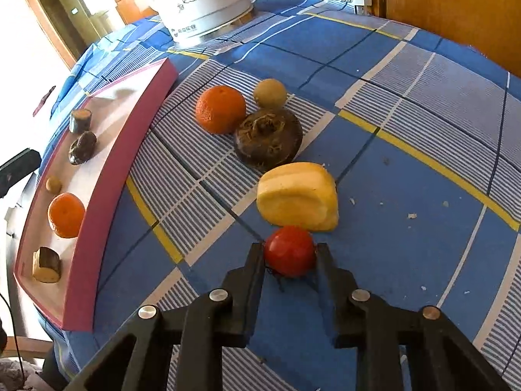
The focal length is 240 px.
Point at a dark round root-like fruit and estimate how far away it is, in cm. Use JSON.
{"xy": [267, 138], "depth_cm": 14.3}
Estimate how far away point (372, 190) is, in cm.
13.9
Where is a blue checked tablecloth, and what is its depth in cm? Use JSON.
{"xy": [428, 132], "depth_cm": 15.1}
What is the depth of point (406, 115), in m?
0.16
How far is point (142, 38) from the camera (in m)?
0.46
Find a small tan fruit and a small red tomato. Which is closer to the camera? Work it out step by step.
Small tan fruit: pixel (269, 93), depth ≈ 17.2 cm
Small red tomato: pixel (290, 251), depth ≈ 11.0 cm
Comparison: 11.0 < 17.2
Closer: small red tomato
